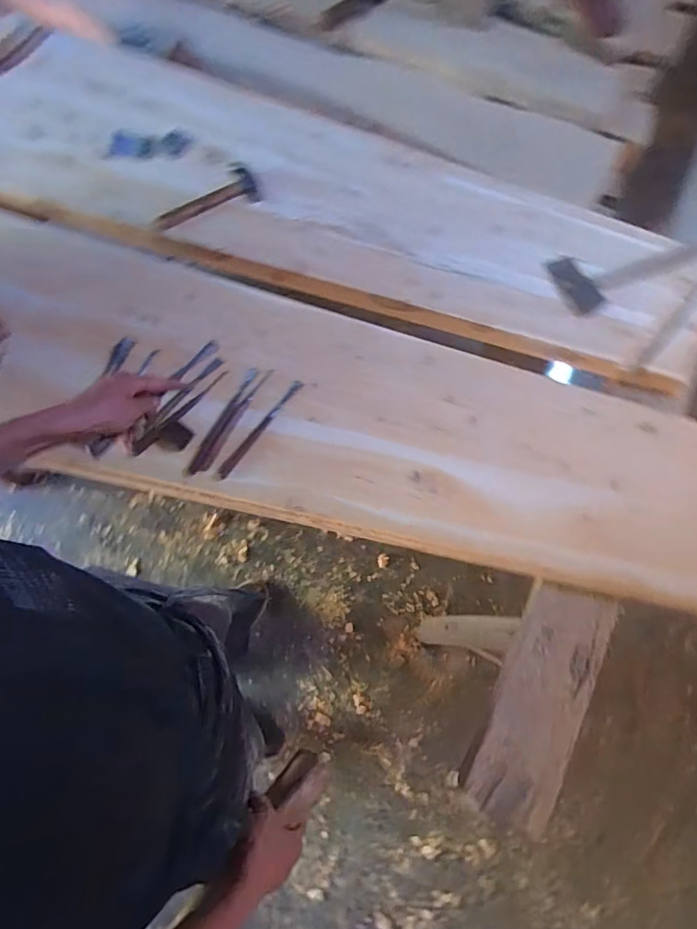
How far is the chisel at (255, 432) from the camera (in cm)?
103.9
